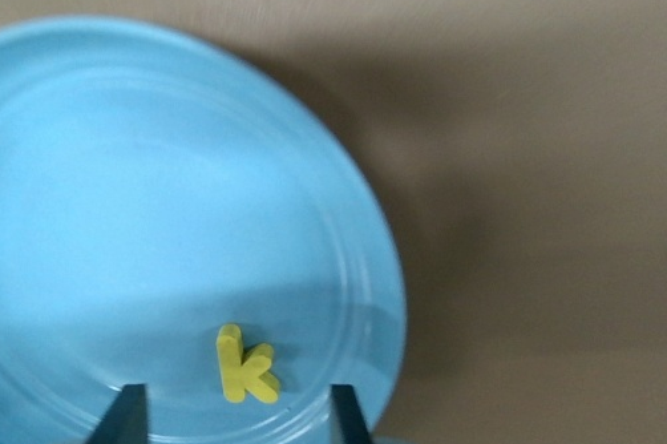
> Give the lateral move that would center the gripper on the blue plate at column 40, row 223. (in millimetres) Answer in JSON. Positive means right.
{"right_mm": -76}
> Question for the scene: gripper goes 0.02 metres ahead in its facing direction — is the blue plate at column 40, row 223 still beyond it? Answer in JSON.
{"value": true}
